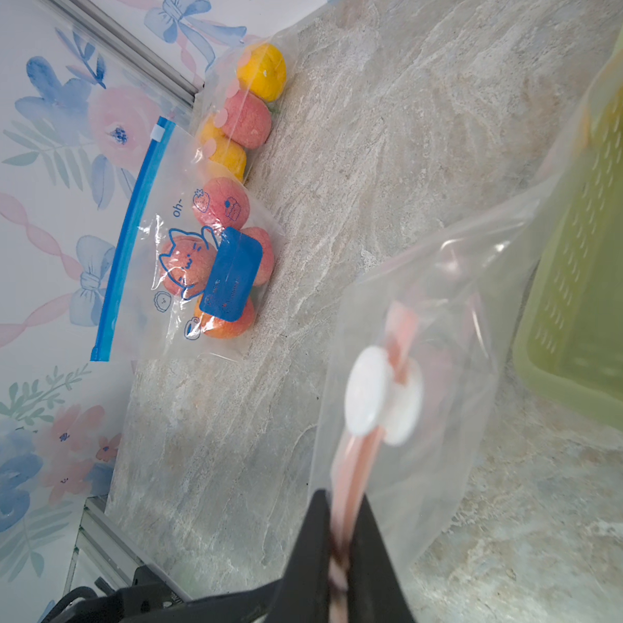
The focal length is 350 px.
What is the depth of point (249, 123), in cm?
45.8
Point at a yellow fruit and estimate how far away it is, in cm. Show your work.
Location: (262, 73)
Edges: (251, 91), (280, 51)
Span in the image = √((280 − 251)² + (91 − 51)²) = 49 px
Real span ≈ 6.4 cm
Depth = focal length × real span ÷ span in the image = 350 × 6.4 ÷ 49 = 45.7 cm
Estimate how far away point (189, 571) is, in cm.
40.9
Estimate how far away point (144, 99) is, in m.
0.660
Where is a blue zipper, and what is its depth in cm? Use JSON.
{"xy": [158, 145], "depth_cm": 35.0}
